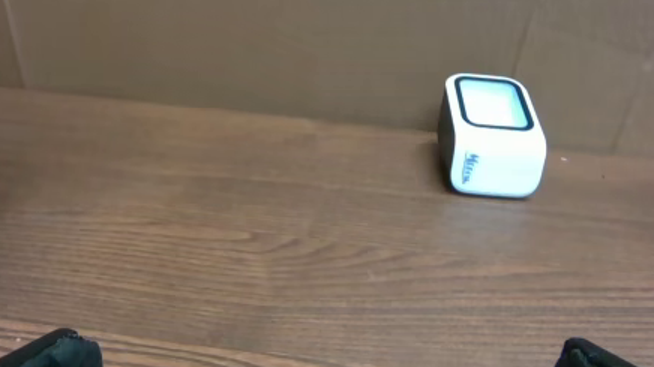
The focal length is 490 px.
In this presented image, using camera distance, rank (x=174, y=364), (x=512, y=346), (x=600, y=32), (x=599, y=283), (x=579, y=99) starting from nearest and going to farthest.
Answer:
(x=174, y=364), (x=512, y=346), (x=599, y=283), (x=600, y=32), (x=579, y=99)

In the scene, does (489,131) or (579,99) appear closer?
(489,131)

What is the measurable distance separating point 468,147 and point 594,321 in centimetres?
18.7

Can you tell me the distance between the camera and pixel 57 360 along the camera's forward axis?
84mm

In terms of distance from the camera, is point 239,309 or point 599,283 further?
point 599,283

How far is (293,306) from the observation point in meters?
0.336

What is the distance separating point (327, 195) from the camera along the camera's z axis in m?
0.467

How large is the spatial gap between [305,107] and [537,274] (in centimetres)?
36.1

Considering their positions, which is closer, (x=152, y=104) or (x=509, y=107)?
(x=509, y=107)

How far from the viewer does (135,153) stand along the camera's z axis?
507 mm

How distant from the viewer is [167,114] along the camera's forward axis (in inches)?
23.56

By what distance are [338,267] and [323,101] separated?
307 mm

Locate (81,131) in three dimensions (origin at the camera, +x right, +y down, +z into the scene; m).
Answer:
(-0.276, -0.059, 0.543)

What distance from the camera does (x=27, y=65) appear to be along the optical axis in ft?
2.166

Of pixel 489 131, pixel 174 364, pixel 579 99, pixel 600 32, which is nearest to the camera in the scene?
pixel 174 364

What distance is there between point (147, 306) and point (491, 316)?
0.779ft

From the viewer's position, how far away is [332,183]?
488 millimetres

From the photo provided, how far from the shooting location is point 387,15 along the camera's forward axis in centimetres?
56.9

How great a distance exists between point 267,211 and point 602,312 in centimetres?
27.5

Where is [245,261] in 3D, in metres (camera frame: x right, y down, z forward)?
(-0.063, 0.060, 0.373)

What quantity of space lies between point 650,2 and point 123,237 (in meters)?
0.583

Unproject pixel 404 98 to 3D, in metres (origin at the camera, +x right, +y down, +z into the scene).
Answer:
(0.097, -0.107, 0.614)

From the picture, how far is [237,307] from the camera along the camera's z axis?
330mm
